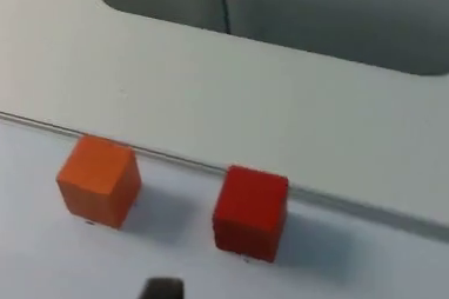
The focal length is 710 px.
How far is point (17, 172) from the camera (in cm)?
64.3
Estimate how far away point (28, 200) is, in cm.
62.4
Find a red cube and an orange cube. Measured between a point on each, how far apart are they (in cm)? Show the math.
Red cube: at (252, 205), depth ~ 53.7 cm
Orange cube: at (100, 177), depth ~ 56.6 cm
Offset across the image ~ 12.0 cm
Depth offset = 56.6 - 53.7 = 2.9 cm
Total distance = sqrt(offset across the image**2 + depth offset**2) = sqrt(12.0**2 + 2.9**2) = 12.3 cm
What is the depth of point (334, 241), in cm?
57.2
